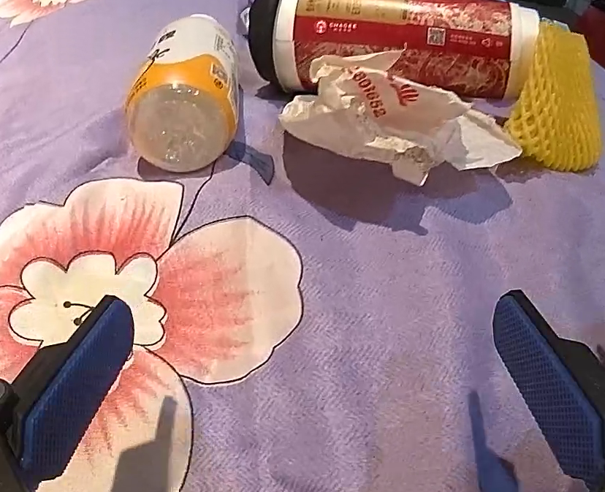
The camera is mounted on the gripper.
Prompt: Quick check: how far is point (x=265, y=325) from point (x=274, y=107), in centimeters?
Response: About 15.7 cm.

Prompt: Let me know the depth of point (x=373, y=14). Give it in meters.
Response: About 0.245 m.

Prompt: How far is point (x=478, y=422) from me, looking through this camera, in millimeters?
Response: About 151 mm.

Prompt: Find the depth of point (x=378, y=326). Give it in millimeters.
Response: About 177 mm.

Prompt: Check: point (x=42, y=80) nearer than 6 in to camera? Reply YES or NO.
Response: NO.

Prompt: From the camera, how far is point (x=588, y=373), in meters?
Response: About 0.077 m.

